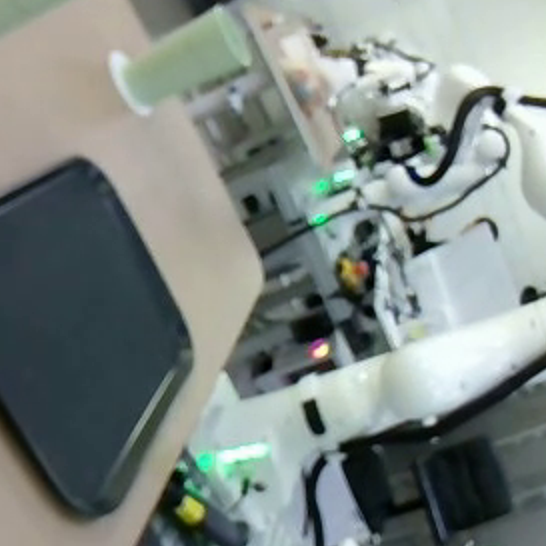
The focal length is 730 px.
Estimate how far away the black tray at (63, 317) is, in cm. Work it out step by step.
Physical size ≈ 26.0 cm
Edges: (0, 198), (139, 460)
Apparent size = √((139 - 0)² + (460 - 198)²) = 297 px
Depth = focal length · physical size / apparent size = 730 · 26.0 / 297 = 63.9 cm
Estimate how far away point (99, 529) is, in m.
0.569
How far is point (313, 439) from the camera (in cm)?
110.2
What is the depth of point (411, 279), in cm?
267.3
